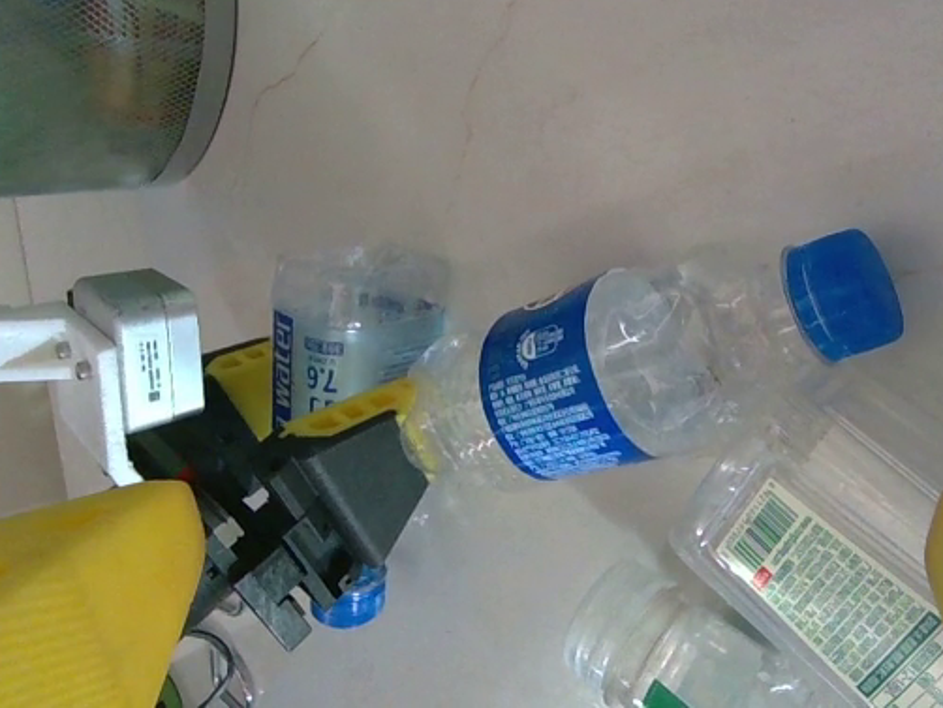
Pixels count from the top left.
Along where the gripper points, the separation between its tips and the blue-capped bottle located at <639, 365> is 3.6 inches.
Measured along the approach axis, the fingertips are short of the blue cap located at <840, 286> by 3.4 inches.
The left/right displacement of the blue-capped bottle located at <639, 365> relative to the tool tip is 0.8 inches to the right.
To reach the blue cap located at <840, 286>, the hand has to go right.
